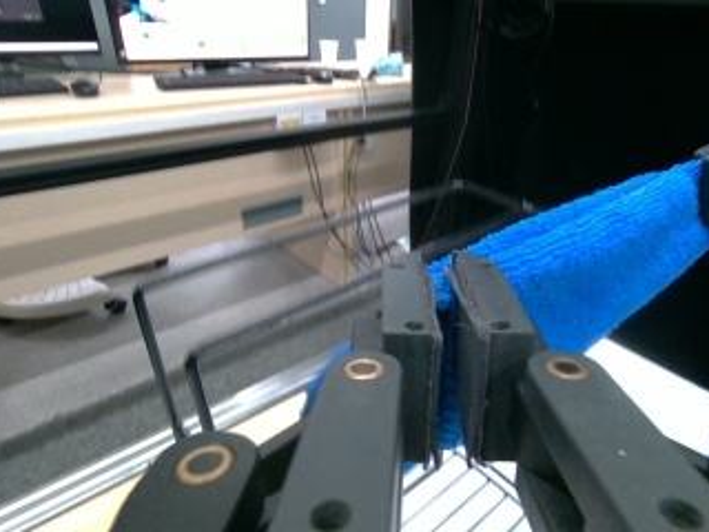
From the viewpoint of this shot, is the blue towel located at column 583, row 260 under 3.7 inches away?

No.

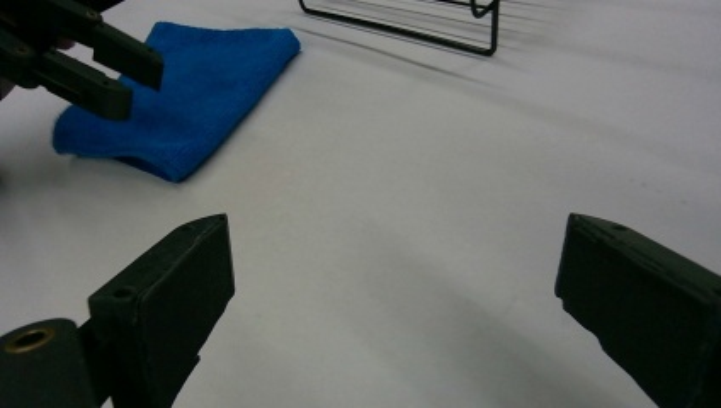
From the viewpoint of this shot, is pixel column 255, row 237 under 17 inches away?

Yes.

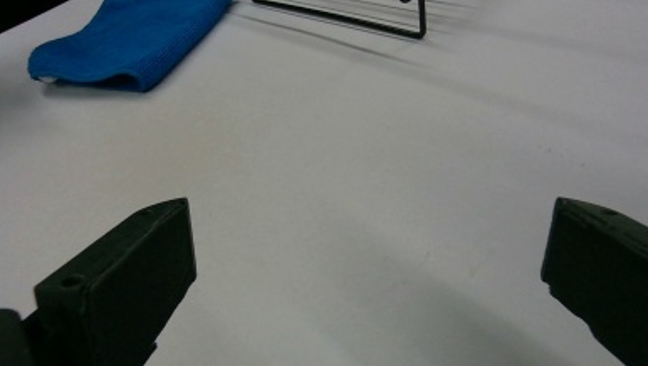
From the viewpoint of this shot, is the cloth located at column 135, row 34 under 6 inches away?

No.

